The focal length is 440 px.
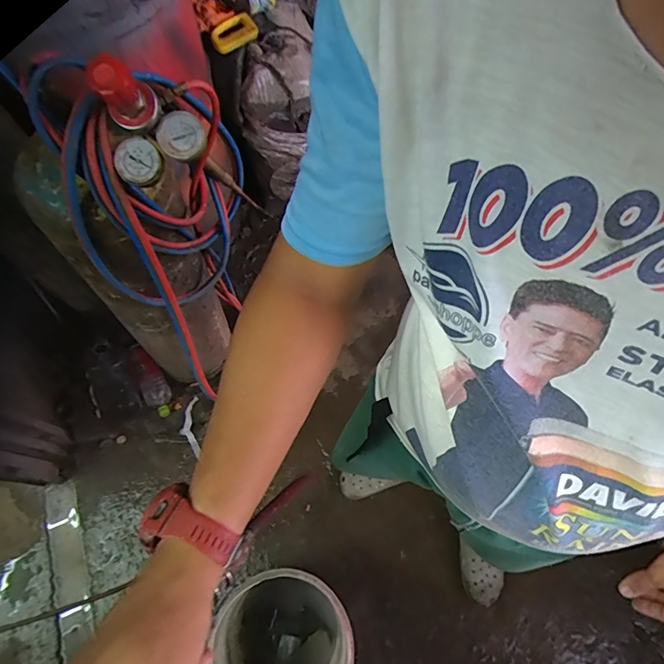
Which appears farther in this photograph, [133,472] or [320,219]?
[133,472]

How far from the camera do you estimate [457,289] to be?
27.5cm

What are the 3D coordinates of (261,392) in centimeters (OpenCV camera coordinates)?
(-5.5, 4.7, 34.2)

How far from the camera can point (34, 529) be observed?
48.04 inches

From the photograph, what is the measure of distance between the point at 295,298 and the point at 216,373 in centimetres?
108.4

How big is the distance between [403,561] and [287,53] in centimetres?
146.4

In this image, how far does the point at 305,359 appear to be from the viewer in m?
0.361

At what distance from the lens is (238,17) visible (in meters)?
1.178

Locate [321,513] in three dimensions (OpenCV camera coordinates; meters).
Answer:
(-0.030, 0.531, 1.274)

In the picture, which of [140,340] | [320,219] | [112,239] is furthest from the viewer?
[140,340]

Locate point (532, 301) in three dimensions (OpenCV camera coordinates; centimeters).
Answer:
(11.2, -1.7, 24.4)

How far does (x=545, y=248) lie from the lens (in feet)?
0.718

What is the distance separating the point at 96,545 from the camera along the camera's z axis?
121.2 centimetres

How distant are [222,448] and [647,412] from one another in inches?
10.96

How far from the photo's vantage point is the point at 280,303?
357 millimetres

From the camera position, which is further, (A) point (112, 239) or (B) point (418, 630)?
(B) point (418, 630)

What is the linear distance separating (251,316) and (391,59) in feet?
0.688

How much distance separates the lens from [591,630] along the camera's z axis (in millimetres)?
1210

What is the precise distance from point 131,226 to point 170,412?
787mm

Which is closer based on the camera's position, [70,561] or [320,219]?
[320,219]

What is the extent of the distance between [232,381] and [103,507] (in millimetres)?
1188

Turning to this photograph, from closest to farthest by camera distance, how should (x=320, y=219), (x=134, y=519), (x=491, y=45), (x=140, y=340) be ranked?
(x=491, y=45) < (x=320, y=219) < (x=140, y=340) < (x=134, y=519)

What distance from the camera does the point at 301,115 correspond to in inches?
49.03
